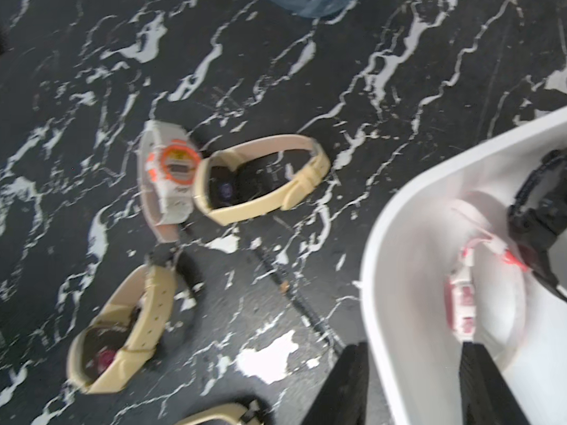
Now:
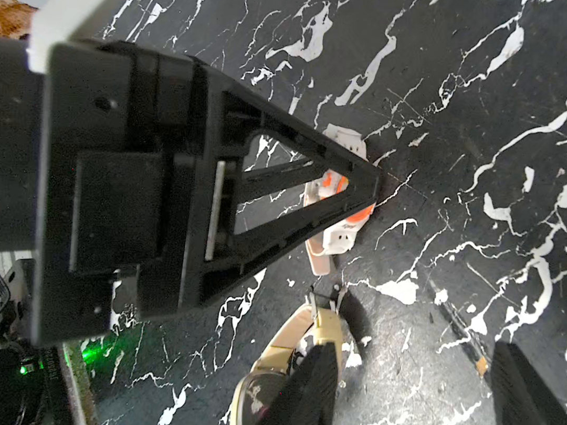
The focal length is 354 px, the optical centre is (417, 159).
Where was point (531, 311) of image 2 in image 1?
[316, 242]
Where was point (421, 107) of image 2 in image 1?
[241, 101]
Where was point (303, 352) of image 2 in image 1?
[143, 306]
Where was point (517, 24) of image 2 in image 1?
[310, 40]
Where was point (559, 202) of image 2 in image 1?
[335, 166]
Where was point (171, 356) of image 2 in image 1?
[8, 340]
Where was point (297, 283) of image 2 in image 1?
[138, 252]
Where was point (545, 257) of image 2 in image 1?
[326, 204]
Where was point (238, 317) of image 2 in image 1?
[81, 291]
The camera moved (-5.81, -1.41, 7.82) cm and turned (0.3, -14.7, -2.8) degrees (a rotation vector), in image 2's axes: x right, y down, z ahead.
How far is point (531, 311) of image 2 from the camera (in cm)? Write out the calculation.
In image 1: (316, 242)
Lens distortion: small, but non-square pixels can throw off triangulation
Depth ≈ 15.7 cm
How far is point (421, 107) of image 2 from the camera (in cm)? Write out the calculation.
In image 1: (241, 101)
Lens distortion: small
Without the rotation = (241, 101) rotated by (-0.3, 14.7, 2.8) degrees = (346, 102)
Shift in x = 346 - 421 = -75 px
Pixels from centre = 346 - 417 = -71 px
Depth = (focal length * move right - pixels from centre * move ahead) / shift = (354 * (-5.81) - (-71) * 7.82) / (-75) = (-2056.74 - (-555.22)) / (-75) = -1501.52 / (-75) = 20.0 cm
